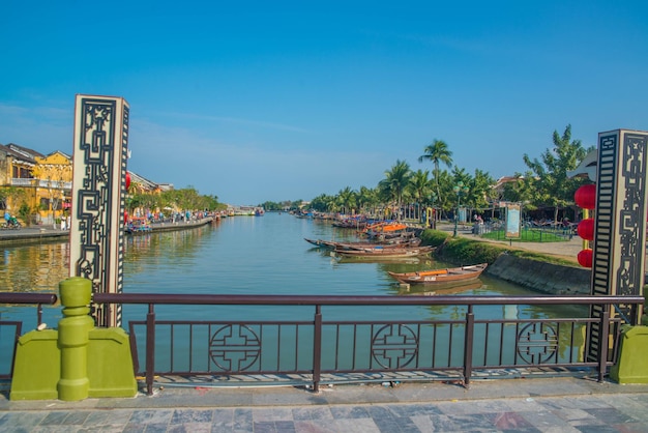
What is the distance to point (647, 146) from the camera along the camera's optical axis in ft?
19.8

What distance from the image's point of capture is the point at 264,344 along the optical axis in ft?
39.7

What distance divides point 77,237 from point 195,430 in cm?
272

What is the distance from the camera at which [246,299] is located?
452 centimetres

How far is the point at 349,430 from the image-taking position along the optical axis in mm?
3945

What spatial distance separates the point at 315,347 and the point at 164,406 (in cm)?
141

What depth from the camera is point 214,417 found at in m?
4.10

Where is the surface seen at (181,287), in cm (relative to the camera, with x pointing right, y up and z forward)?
(-629, -313, 2181)

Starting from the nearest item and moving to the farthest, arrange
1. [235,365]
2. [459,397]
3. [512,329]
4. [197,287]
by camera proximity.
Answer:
[459,397] → [235,365] → [512,329] → [197,287]

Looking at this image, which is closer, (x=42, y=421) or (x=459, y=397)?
(x=42, y=421)

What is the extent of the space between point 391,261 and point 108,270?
28847 millimetres

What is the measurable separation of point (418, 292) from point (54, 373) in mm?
18236

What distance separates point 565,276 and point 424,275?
18.5ft

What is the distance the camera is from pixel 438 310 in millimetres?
17641

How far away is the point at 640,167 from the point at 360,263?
26.4 m

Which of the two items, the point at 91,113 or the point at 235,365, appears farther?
the point at 235,365

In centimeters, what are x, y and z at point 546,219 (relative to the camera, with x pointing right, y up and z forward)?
(2371, -28, 5272)

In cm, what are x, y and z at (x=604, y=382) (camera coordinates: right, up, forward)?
(290, -172, 511)

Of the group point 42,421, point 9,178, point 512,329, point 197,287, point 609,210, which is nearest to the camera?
point 42,421

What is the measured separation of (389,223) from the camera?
6097cm

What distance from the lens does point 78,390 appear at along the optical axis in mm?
4273

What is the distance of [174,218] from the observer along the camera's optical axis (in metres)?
75.1

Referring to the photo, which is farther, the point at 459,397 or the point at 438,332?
the point at 438,332
